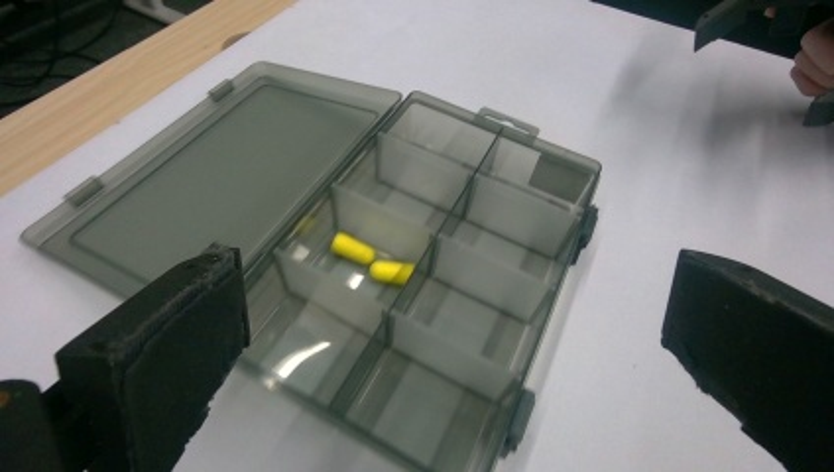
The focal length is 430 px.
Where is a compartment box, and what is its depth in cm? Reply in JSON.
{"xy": [301, 162], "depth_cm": 29.1}
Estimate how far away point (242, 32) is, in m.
0.400
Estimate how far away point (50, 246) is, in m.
0.240
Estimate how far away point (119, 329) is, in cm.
5.7
